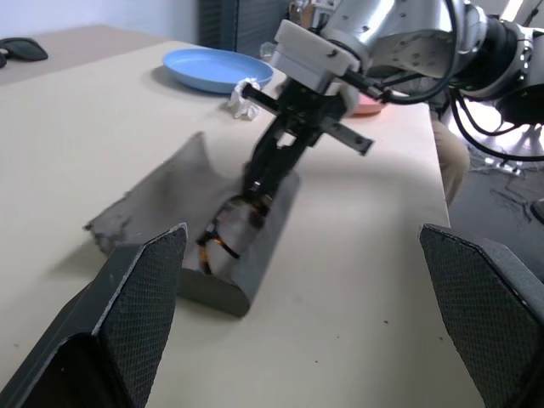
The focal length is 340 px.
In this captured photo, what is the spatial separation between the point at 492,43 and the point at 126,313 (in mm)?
354

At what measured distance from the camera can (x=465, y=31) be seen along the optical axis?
0.887 feet

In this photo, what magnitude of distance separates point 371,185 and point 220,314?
237 millimetres

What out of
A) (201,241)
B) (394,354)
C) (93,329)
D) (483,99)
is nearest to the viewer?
(93,329)

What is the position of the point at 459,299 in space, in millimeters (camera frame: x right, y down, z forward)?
(46, 23, 81)

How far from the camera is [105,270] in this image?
0.070 m

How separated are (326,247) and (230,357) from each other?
12.6 cm

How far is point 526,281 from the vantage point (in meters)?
0.065

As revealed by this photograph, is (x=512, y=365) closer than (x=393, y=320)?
Yes

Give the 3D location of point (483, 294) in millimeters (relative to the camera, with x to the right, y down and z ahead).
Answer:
(46, 19, 72)

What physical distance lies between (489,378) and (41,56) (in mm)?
736

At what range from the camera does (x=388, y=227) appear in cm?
31.9

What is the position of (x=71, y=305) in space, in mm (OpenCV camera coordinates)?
(-37, 19, 62)

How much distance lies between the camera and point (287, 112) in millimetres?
273

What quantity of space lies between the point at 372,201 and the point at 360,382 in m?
0.197

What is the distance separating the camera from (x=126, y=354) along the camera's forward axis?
0.064 meters

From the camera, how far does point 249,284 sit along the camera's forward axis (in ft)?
0.699

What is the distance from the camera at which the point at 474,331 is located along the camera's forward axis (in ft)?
0.244

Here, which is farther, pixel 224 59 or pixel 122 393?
pixel 224 59

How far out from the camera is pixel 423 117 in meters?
0.603

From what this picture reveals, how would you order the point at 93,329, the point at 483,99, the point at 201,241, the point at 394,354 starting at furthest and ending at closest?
the point at 483,99 > the point at 201,241 > the point at 394,354 > the point at 93,329

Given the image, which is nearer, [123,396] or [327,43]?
[123,396]

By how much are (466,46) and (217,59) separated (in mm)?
510
